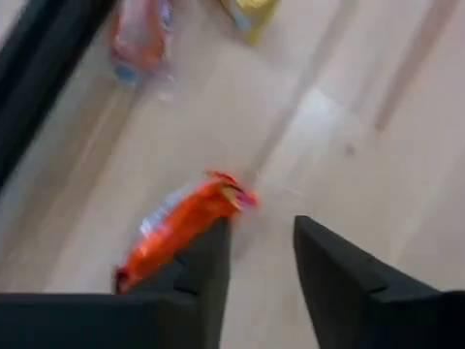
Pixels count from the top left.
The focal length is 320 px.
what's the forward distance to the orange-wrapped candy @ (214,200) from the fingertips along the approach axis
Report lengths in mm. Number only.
35
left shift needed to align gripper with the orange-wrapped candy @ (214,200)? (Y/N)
Y
